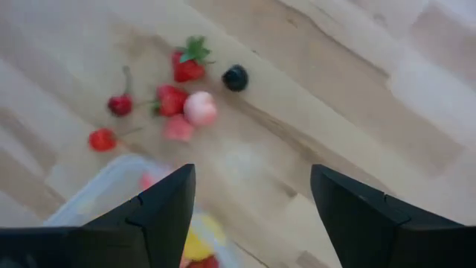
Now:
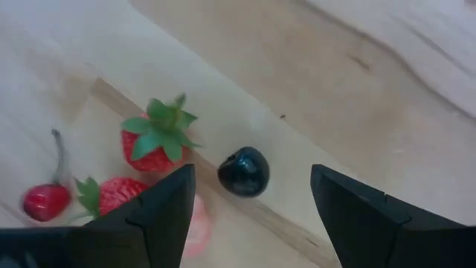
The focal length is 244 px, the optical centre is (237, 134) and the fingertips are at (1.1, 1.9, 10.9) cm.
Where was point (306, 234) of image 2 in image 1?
[269, 117]
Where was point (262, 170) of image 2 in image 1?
[245, 74]
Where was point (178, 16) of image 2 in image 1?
out of view
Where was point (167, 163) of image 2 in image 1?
[195, 69]
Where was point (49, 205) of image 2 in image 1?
[122, 106]
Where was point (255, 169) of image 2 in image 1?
[241, 76]
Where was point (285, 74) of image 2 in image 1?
[255, 28]
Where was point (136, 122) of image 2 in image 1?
[180, 49]
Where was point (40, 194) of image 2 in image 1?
[116, 101]
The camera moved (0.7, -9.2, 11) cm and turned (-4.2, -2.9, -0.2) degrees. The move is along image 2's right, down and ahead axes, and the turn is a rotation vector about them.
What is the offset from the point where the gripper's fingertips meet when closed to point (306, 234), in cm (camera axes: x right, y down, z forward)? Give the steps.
In image 1: (269, 117)
Lens distortion: small
With the camera's turn undone = (269, 117) rotated by (4.2, 2.9, 0.2) degrees = (282, 99)
Disparity in y = 99 - 234 = -135 px
Pixels from centre = 99 - 134 = -35 px
Depth = (focal length * move down - pixels from centre * move ahead) / disparity = (244 * (-9.2) - (-35) * 11) / (-135) = (-2244.8 - (-385)) / (-135) = -1859.8 / (-135) = 13.8 cm
Right of the camera = (x - centre x) * depth / focal length = (306 - 237) * 13.8 / 244 = 3.9 cm
Down from the camera = (y - centre y) * depth / focal length = (234 - 134) * 13.8 / 244 = 5.7 cm
Offset = (right, down, depth) - fingertips = (3.9, 5.7, 13.8) - (1.1, 1.9, 10.9) = (2.8, 3.8, 2.9) cm
Between the fingers? no
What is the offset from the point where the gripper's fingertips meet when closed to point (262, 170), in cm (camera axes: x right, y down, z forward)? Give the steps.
In image 1: (245, 74)
Lens distortion: small
With the camera's turn undone = (245, 74) rotated by (4.2, 2.9, 0.2) degrees = (258, 54)
Disparity in y = 54 - 170 = -116 px
Pixels from centre = 54 - 134 = -80 px
Depth = (focal length * move down - pixels from centre * move ahead) / disparity = (244 * (-9.2) - (-80) * 11) / (-116) = (-2244.8 - (-880)) / (-116) = -1364.8 / (-116) = 11.8 cm
Right of the camera = (x - centre x) * depth / focal length = (262 - 237) * 11.8 / 244 = 1.2 cm
Down from the camera = (y - centre y) * depth / focal length = (170 - 134) * 11.8 / 244 = 1.7 cm
Offset = (right, down, depth) - fingertips = (1.2, 1.7, 11.8) - (1.1, 1.9, 10.9) = (0.1, -0.2, 0.9) cm
Between the fingers? maybe
